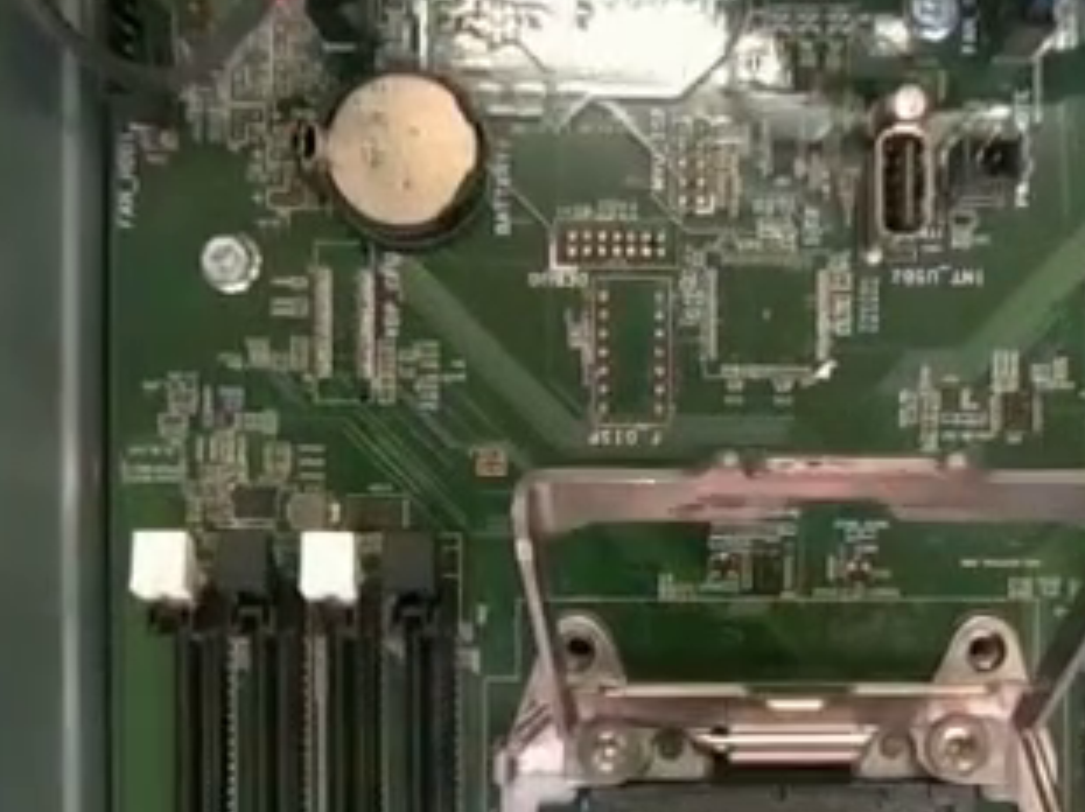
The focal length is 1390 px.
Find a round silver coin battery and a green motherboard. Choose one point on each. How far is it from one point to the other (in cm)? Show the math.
Round silver coin battery: at (400, 159), depth: about 18.2 cm
Green motherboard: at (775, 313), depth: about 19.1 cm
Offset in the image plane: about 5.3 cm
Depth offset = 19.1 - 18.2 = 0.9 cm
Straight-line distance = sqrt(offset in the image plane^2 + depth offset^2) = sqrt(5.3^2 + 0.9^2) = 5.4 cm
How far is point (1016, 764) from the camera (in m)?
0.190
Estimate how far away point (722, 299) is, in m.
0.191
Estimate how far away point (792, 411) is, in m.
0.191
